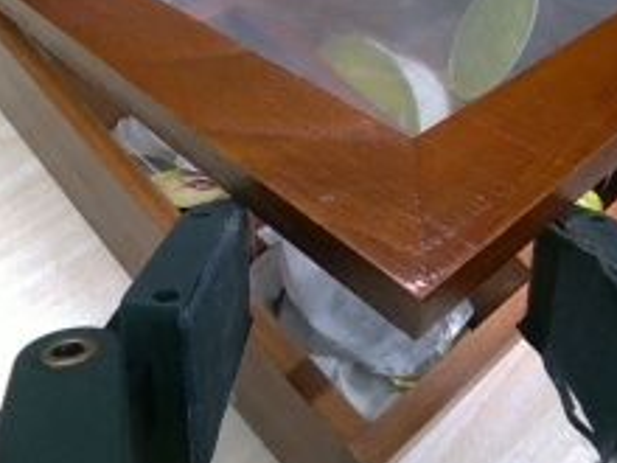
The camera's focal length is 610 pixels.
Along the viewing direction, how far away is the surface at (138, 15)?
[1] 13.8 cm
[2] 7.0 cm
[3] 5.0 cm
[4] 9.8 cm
1
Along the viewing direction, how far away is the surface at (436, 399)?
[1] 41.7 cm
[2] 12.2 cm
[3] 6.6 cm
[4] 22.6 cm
2
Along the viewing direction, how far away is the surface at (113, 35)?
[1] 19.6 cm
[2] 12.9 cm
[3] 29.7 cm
2
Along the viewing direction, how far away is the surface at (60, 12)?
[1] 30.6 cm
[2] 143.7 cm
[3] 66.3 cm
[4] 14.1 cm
4
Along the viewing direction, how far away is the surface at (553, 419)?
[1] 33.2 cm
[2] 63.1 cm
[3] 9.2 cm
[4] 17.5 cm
4
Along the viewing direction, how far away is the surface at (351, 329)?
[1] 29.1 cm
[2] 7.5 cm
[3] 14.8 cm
3
